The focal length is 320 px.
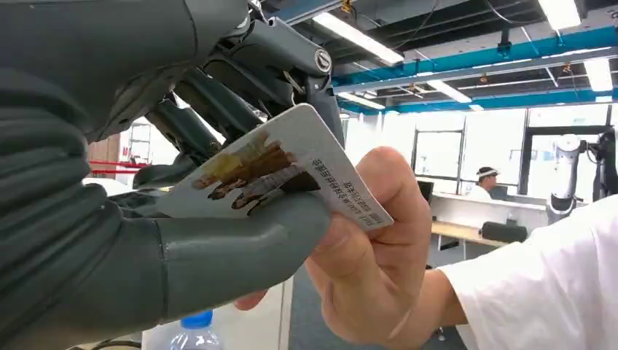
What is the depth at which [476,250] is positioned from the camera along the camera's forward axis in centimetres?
205.3

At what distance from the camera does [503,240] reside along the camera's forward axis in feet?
6.189
